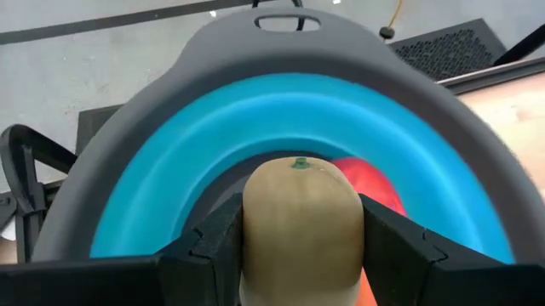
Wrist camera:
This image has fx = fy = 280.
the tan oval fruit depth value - 8 centimetres
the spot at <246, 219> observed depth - 9 centimetres
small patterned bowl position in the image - No small patterned bowl visible
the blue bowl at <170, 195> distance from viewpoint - 13 centimetres
